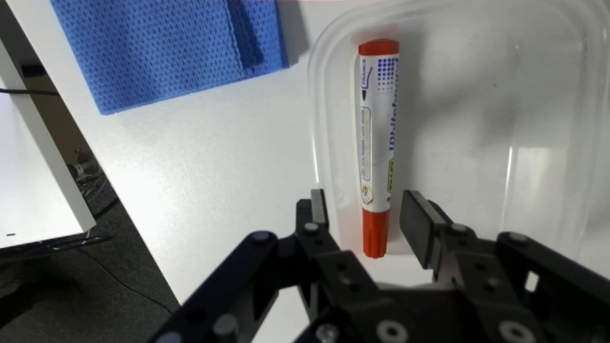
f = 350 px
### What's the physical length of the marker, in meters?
0.136

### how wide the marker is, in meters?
0.020

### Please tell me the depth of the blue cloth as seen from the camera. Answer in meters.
0.211

